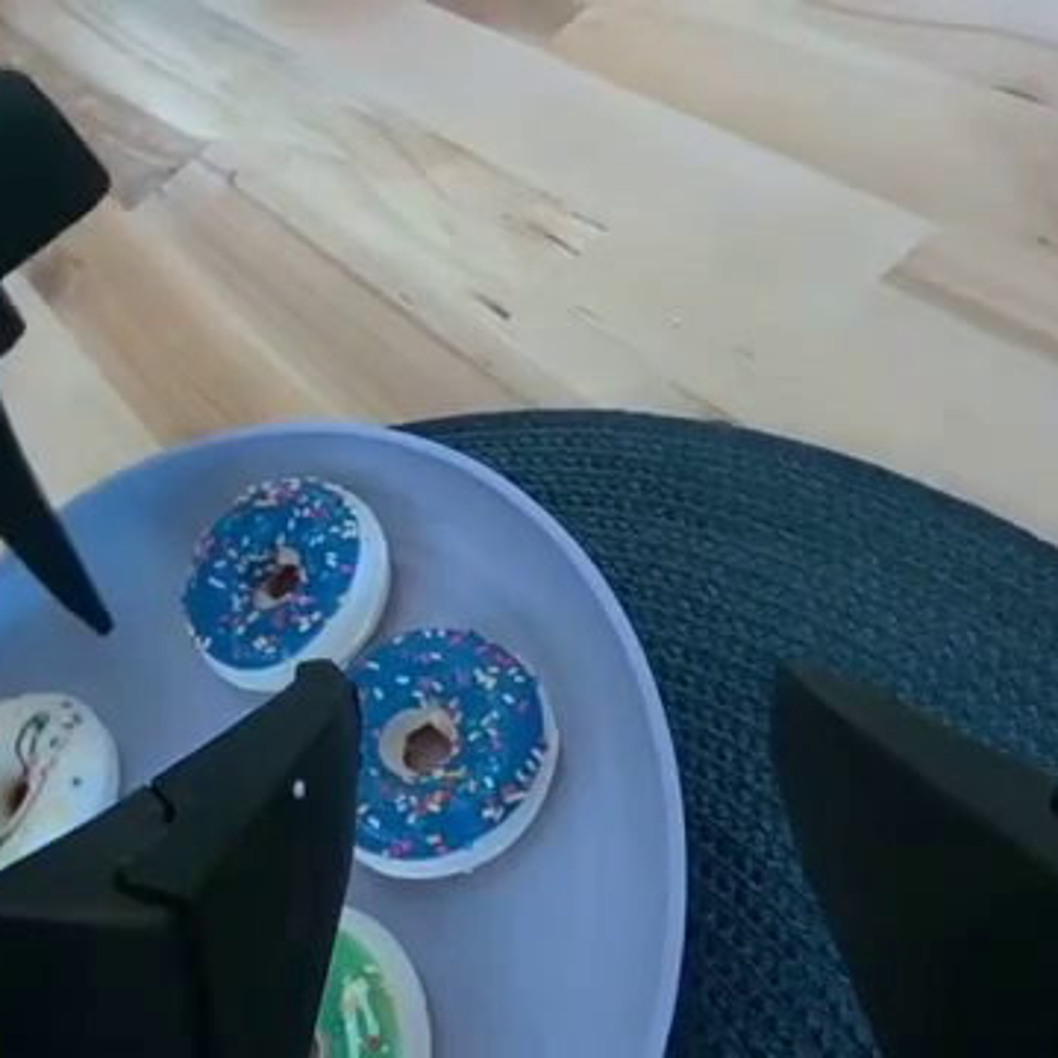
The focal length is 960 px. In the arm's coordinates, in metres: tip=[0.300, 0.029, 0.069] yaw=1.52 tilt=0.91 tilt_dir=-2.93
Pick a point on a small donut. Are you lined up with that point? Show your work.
Small donut: at (456, 715)
Going straight down, the gripper lands at: (650, 807)
Offset right in the image ~ -0.035 m
Offset up in the image ~ 0.021 m
Image right, in the arm's axes = (cos(yaw), sin(yaw)) = (cos(1.52), sin(1.52)) = (0.051, 0.999)
Image up, in the arm's axes = (-sin(yaw), cos(yaw)) = (-0.999, 0.051)
Move = offset right * image right + offset up * image up = -0.035 * (0.051, 0.999) + 0.021 * (-0.999, 0.051) = (-0.023, -0.034) m
Target = tip + move = (0.300, 0.029) + (-0.023, -0.034) = (0.277, -0.005) m
Distance to move = sqrt((-0.023)**2 + (-0.034)**2) = 0.041 m
Lined up (within 0.02 m)? 0.041 >= 0.02, so no
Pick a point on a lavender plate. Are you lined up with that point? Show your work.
Lavender plate: at (542, 938)
Going straight down, the gripper lands at: (650, 807)
Offset right in the image ~ -0.021 m
Offset up in the image ~ -0.018 m
Image right, in the arm's axes = (cos(yaw), sin(yaw)) = (cos(1.52), sin(1.52)) = (0.051, 0.999)
Image up, in the arm's axes = (-sin(yaw), cos(yaw)) = (-0.999, 0.051)
Move = offset right * image right + offset up * image up = -0.021 * (0.051, 0.999) + (-0.018) * (-0.999, 0.051) = (0.017, -0.022) m
Target = tip + move = (0.300, 0.029) + (0.017, -0.022) = (0.317, 0.007) m
Distance to move = sqrt(0.017**2 + (-0.022)**2) = 0.028 m
Lined up (within 0.02 m)? 0.028 >= 0.02, so no
